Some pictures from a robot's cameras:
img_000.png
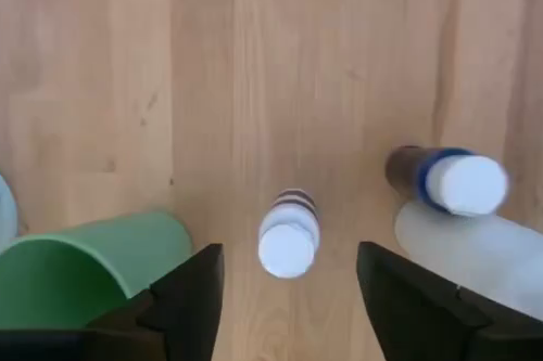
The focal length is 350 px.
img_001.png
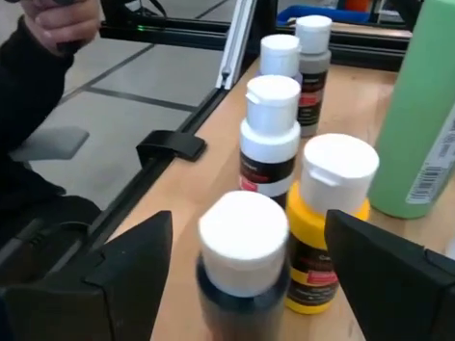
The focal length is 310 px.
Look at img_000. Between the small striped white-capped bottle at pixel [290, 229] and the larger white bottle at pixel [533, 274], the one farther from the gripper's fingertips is the larger white bottle.
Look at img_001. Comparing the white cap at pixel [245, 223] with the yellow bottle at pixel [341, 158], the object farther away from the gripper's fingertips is the yellow bottle.
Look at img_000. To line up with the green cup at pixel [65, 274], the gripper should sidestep left.
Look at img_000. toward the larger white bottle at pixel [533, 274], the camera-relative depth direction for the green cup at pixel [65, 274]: closer
